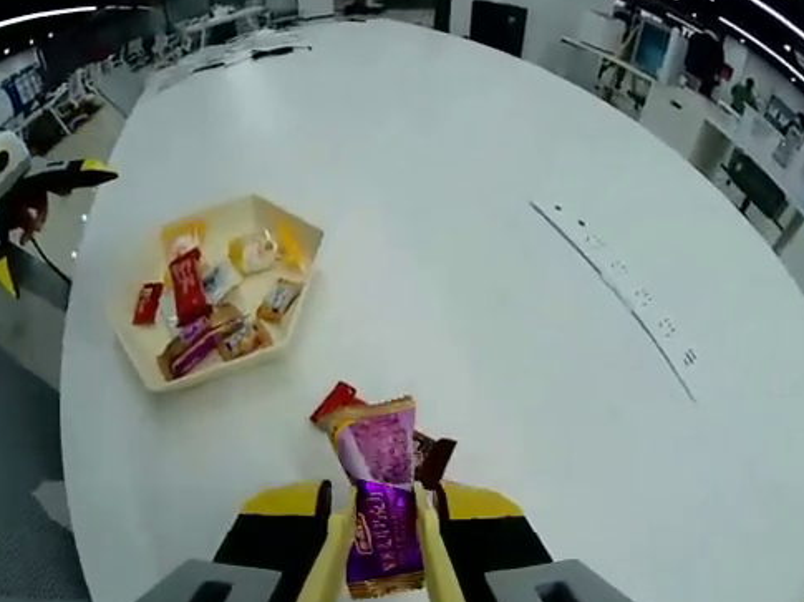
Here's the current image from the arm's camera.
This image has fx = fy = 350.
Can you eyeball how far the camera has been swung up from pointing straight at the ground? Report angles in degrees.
36

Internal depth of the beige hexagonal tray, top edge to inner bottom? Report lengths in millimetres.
26

